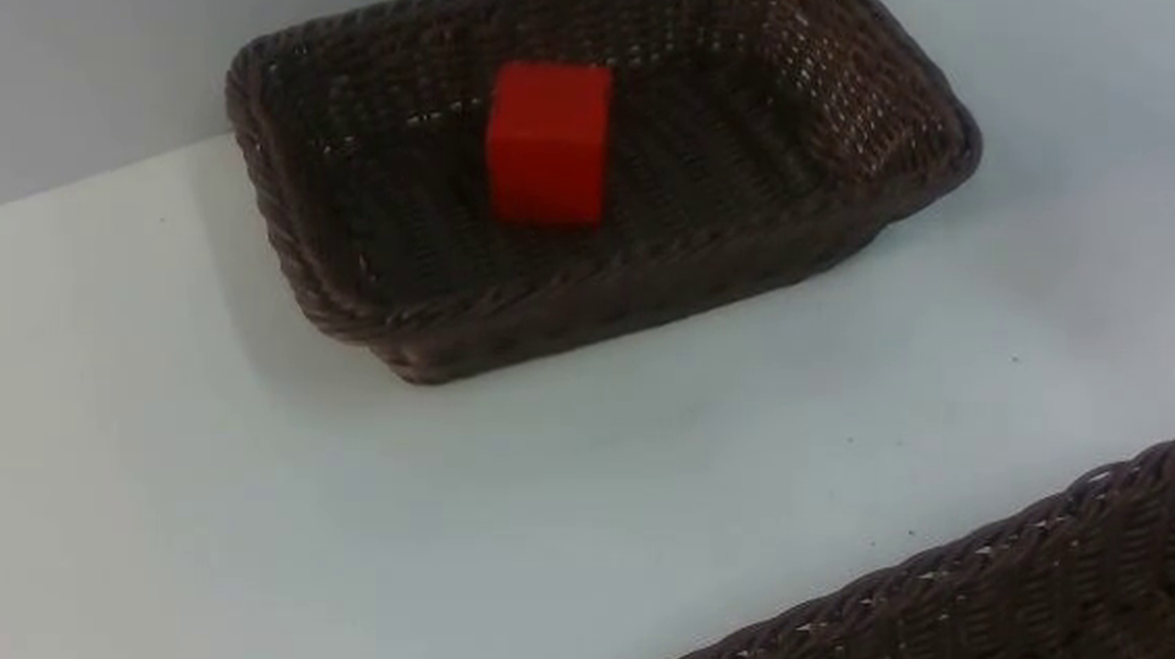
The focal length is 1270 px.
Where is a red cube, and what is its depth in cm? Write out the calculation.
Position in the image: (550, 140)
Edges: (541, 225), (550, 63)
Apparent size = √((550 - 541)² + (225 - 63)²) = 162 px
True size ≈ 6.9 cm
Distance from the camera = focal length · true size / apparent size = 1270 · 6.9 / 162 = 54.1 cm
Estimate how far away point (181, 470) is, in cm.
53.3
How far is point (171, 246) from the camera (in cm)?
60.5
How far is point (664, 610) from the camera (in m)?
0.491
